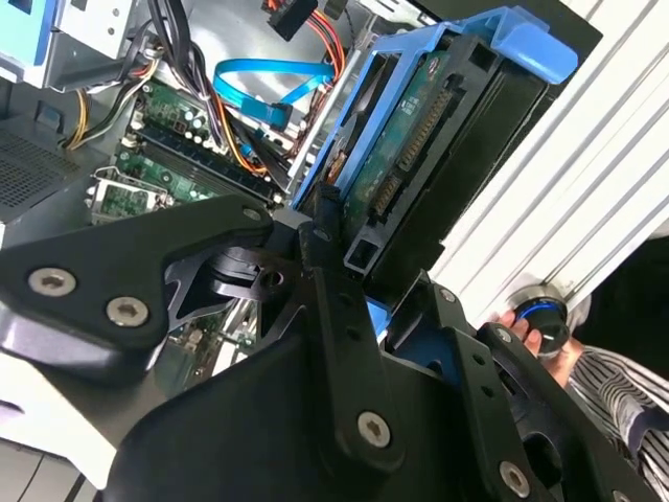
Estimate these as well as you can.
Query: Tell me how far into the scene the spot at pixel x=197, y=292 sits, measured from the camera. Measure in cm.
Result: 10.1 cm
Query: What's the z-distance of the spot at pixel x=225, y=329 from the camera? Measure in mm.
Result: 413 mm
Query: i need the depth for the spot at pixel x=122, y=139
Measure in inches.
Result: 14.8 in
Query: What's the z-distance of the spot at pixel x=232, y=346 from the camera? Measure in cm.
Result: 51.3 cm
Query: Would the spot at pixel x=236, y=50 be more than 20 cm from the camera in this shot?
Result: yes
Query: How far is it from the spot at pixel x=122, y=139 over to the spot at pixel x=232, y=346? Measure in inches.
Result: 10.6 in
